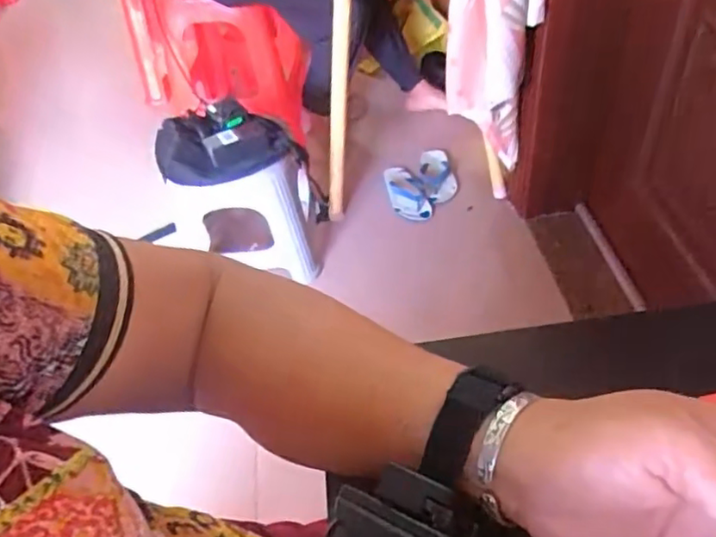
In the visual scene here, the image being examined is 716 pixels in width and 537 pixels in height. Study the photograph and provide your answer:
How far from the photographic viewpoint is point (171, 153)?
132.5 centimetres

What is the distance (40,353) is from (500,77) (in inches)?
48.03

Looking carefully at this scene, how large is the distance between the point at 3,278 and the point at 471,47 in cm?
123.4

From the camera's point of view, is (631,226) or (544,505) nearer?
(544,505)

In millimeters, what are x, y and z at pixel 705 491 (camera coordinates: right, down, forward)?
(118, 76, 191)

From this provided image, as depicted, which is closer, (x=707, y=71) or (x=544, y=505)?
(x=544, y=505)

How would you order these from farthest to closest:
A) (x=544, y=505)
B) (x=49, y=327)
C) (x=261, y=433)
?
(x=261, y=433) > (x=49, y=327) > (x=544, y=505)

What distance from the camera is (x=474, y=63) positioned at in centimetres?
132.5

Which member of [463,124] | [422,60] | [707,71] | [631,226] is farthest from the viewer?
[422,60]

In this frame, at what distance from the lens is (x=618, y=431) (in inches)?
8.10

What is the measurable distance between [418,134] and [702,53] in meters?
1.063

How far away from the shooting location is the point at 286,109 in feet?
6.529

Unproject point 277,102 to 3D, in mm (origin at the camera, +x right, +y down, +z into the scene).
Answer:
(-250, -543, 1986)

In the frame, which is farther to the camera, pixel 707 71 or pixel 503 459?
pixel 707 71

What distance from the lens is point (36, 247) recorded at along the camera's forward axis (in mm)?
274

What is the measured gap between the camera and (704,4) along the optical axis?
987mm

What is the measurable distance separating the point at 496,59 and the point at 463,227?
0.490 metres

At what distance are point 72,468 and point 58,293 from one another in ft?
0.250

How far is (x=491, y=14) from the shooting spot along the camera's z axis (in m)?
1.219

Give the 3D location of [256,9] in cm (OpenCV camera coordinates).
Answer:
(-25.8, -68.0, 160.7)

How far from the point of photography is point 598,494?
211mm

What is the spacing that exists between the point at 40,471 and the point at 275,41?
1.729 metres

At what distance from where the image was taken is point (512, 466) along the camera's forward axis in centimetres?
23.3
